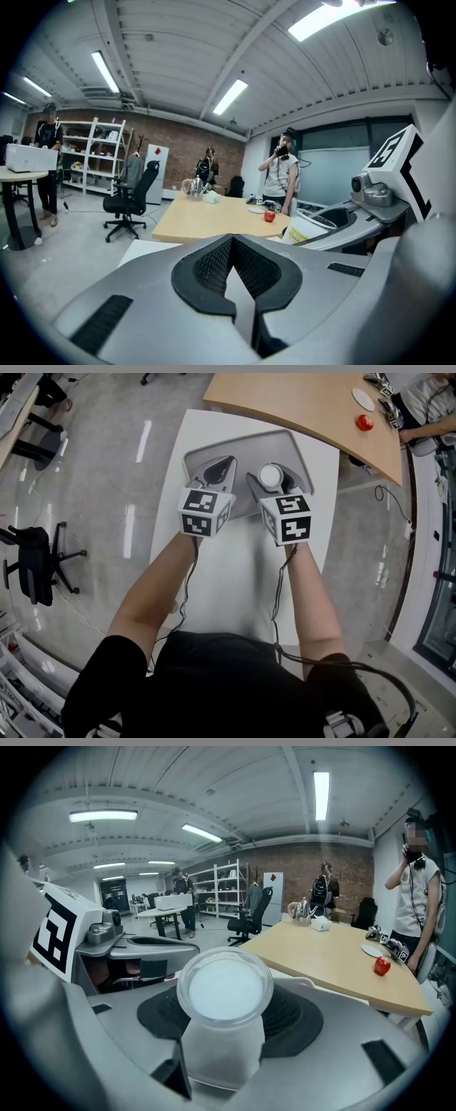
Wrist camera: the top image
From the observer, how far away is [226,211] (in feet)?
2.634

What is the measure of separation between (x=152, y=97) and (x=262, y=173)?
387.4cm

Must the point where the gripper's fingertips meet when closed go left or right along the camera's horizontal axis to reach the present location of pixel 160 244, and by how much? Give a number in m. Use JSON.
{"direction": "left", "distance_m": 0.231}

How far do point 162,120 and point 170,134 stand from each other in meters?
0.562

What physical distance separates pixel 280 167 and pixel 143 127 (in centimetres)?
371.0

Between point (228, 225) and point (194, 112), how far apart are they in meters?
3.529

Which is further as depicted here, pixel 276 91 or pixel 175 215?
pixel 276 91

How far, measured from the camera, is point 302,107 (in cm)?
186.4

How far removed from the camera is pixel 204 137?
3382mm

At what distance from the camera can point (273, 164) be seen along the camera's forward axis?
1177mm

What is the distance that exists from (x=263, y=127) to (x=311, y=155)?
1703 mm

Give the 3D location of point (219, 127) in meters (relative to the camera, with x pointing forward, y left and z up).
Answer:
(3.180, 0.380, 1.683)

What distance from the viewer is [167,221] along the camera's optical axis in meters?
0.446

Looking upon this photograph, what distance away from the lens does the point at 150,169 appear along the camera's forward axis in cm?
137.8

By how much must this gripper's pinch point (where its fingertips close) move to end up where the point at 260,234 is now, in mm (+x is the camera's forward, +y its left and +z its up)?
(395, -143, -214)

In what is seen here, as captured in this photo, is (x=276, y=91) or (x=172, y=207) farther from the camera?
(x=276, y=91)

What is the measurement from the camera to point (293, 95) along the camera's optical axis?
5.298 ft

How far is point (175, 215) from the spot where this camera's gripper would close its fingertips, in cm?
53.5

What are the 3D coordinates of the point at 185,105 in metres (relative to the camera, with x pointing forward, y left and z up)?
(2.533, 1.281, 2.147)

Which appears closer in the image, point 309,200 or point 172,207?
point 172,207

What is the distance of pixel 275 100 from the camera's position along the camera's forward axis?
6.363 ft

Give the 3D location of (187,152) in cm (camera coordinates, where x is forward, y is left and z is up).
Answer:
(319.8, 136.5, 89.7)

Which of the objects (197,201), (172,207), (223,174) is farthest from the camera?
(223,174)

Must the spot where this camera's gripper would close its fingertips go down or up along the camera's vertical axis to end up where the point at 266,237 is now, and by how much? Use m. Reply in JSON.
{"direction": "down", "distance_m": 0.221}

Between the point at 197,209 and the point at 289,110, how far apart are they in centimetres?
284.6

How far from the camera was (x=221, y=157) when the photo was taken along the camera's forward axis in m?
3.715

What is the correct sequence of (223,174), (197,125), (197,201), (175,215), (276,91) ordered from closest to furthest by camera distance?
(175,215) → (197,201) → (276,91) → (197,125) → (223,174)
